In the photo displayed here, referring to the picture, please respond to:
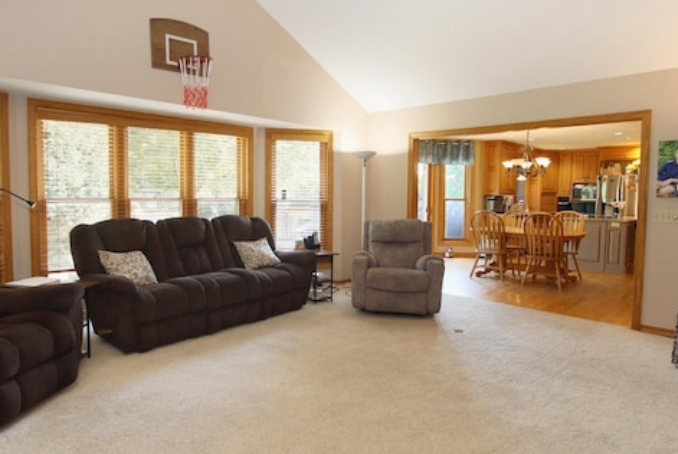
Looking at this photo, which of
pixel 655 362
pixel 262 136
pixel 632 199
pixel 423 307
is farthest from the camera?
pixel 632 199

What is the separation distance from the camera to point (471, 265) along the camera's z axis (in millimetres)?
8875

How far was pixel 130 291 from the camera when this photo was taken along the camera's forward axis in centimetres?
378

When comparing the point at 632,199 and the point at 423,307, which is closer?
the point at 423,307

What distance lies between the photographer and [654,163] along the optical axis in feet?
15.4

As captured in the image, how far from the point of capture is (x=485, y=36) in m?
4.88

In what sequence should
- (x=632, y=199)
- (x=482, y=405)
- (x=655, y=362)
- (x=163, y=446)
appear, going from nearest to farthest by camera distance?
(x=163, y=446) → (x=482, y=405) → (x=655, y=362) → (x=632, y=199)

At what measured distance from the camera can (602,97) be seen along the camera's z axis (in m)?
4.98

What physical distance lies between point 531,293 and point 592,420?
12.6ft

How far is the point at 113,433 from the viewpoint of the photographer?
2.57 m

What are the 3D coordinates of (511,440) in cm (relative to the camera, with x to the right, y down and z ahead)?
(91, 113, 261)

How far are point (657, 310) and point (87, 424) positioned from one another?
4.86 metres

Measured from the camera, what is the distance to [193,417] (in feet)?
9.08

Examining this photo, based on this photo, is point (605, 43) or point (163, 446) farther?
point (605, 43)

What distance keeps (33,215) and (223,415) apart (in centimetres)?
290

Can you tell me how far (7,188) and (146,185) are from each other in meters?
1.32

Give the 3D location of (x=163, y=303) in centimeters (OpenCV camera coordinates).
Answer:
(-143, 62, 392)

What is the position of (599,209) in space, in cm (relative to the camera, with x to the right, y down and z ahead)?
(473, -31, 923)

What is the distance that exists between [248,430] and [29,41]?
129 inches

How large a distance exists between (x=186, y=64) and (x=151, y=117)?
775mm

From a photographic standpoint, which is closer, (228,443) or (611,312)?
(228,443)

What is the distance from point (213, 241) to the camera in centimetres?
511

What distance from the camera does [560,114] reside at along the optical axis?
17.3 ft
